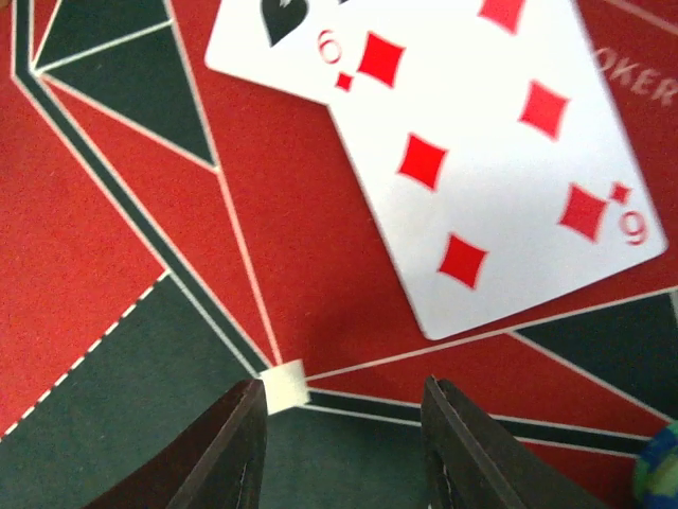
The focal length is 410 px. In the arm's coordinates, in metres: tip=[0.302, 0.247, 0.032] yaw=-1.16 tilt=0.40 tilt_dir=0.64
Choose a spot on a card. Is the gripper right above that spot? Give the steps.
Card: pixel (474, 113)
Going straight down, the gripper lands at: (349, 381)
Gap right in the picture ≈ 0.031 m
Gap up in the picture ≈ 0.068 m
Picture right, in the arm's axes = (cos(yaw), sin(yaw)) = (cos(-1.16), sin(-1.16)) = (0.399, -0.917)
Picture up, in the arm's axes = (-sin(yaw), cos(yaw)) = (0.917, 0.399)
Move = gap right × picture right + gap up × picture up = 0.031 × (0.399, -0.917) + 0.068 × (0.917, 0.399) = (0.075, -0.001) m
Target = tip + move = (0.302, 0.247) + (0.075, -0.001) = (0.377, 0.246) m
Length of the move = √(0.075² + (-0.001)²) = 0.075 m
Lined up (within 0.02 m)? 0.075 ≥ 0.02, so no
